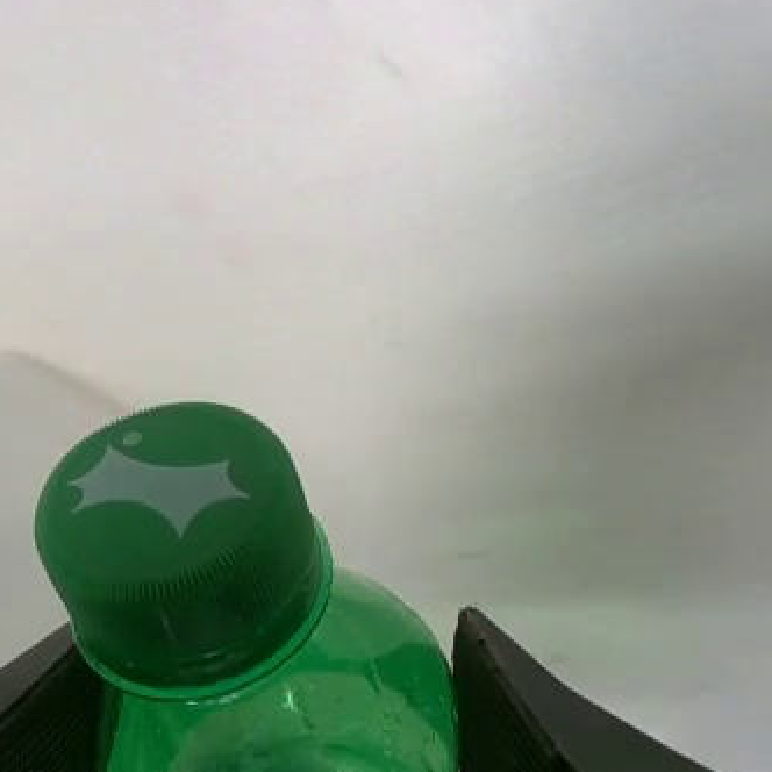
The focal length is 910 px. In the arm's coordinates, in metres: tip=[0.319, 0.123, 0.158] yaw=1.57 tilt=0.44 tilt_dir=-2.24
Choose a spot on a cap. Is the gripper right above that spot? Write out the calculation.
Cap: at (177, 533)
Where the gripper would land: (290, 624)
Gap right in the picture ≈ -0.002 m
Gap up in the picture ≈ 0.036 m
Picture right, in the arm's axes = (cos(yaw), sin(yaw)) = (cos(1.57), sin(1.57)) = (0.001, 1.000)
Picture up, in the arm's axes = (-sin(yaw), cos(yaw)) = (-1.000, 0.001)
Move = gap right × picture right + gap up × picture up = -0.002 × (0.001, 1.000) + 0.036 × (-1.000, 0.001) = (-0.036, -0.002) m
Target = tip + move = (0.319, 0.123) + (-0.036, -0.002) = (0.283, 0.121) m
Length of the move = √((-0.036)² + (-0.002)²) = 0.036 m
Lined up (within 0.02 m)? 0.036 ≥ 0.02, so no
